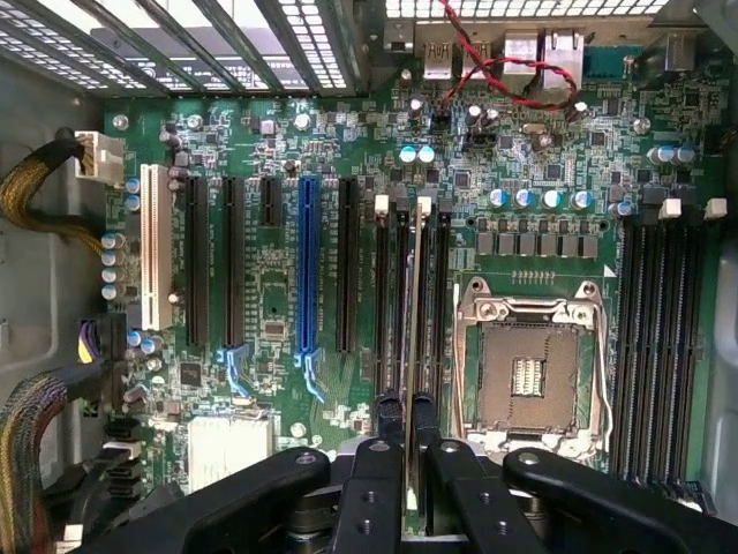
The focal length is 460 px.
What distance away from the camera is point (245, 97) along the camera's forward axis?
23.9cm

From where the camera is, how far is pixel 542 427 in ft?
0.773

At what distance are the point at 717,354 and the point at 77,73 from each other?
1.109 ft

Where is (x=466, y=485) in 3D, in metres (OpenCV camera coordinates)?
(0.020, 0.040, 0.090)

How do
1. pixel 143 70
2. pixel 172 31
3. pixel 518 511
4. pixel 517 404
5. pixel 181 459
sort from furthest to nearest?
pixel 181 459
pixel 517 404
pixel 143 70
pixel 172 31
pixel 518 511

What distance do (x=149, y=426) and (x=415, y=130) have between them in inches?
8.63

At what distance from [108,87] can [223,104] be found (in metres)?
0.056

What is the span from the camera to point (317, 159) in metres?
0.238

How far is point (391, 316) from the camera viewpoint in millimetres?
238

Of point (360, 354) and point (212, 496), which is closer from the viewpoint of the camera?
point (212, 496)

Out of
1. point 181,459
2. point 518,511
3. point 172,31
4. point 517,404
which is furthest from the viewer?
point 181,459

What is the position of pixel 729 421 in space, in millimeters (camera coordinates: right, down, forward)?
(174, 67, 216)

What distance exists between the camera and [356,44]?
0.615ft

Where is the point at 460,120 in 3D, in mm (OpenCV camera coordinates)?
(47, -82, 231)

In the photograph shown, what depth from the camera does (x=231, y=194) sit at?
0.766 ft

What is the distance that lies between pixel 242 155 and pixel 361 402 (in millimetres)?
146

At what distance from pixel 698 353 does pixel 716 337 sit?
0.038ft

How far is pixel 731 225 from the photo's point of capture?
0.716ft

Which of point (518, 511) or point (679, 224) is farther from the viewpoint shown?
point (679, 224)

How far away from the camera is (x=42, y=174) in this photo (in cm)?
18.2

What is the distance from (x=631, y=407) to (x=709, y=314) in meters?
0.061

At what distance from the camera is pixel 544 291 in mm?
233
